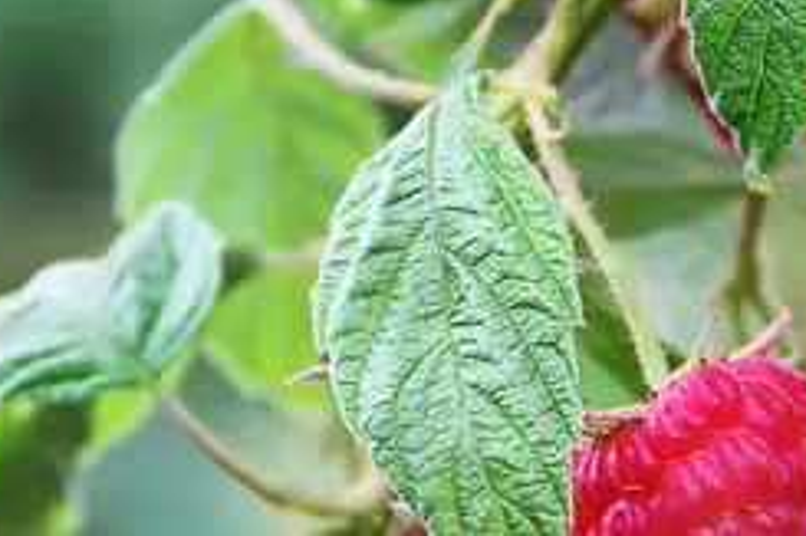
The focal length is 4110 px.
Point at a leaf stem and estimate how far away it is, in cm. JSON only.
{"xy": [593, 241], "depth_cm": 35.4}
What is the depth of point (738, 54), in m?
0.33
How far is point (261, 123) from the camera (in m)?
0.47
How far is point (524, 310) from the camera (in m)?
0.33
